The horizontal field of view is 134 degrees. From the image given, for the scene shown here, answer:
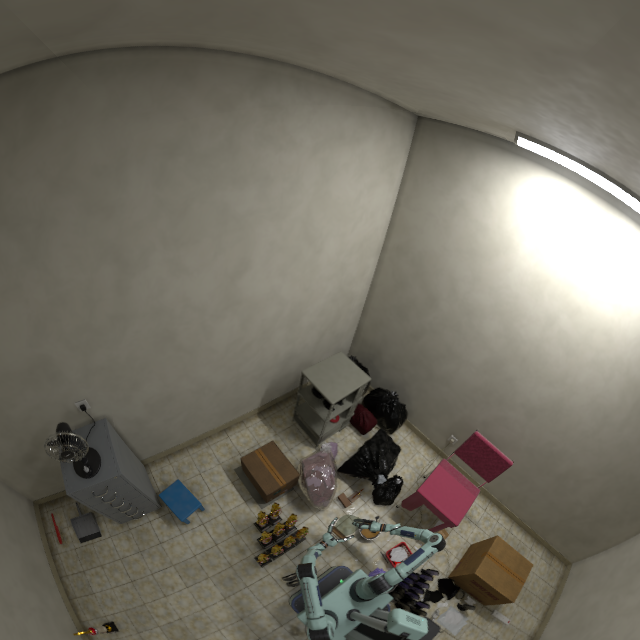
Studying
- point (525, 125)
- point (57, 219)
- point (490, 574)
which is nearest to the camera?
point (57, 219)

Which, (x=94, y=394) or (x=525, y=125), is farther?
(x=94, y=394)

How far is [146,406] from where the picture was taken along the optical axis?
1.527 m

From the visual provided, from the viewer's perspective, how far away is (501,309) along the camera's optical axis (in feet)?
5.353

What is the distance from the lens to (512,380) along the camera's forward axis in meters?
1.671

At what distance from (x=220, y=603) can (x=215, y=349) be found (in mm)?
1893

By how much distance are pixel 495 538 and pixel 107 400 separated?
297.7cm

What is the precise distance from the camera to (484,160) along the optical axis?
1377 mm

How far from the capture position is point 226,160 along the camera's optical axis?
1.052 meters

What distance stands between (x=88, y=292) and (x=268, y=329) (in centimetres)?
123.5

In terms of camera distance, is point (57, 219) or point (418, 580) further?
point (418, 580)

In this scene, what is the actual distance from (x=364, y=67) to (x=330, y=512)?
9.304 ft

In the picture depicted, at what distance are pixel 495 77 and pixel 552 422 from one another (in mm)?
2166

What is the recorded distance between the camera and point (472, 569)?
3.993ft

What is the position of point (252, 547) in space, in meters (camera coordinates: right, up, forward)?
(-0.503, -1.696, 1.506)

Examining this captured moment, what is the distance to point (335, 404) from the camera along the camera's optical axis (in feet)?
6.689

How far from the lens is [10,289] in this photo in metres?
0.616

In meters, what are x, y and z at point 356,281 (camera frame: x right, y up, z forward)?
(0.315, 0.332, 2.336)

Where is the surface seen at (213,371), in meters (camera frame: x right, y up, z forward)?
(-0.745, -0.360, 1.798)

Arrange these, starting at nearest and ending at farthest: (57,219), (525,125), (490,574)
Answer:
1. (57,219)
2. (525,125)
3. (490,574)

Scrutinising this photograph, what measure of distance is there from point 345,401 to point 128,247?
1900 mm

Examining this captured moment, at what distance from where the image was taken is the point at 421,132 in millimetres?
1627
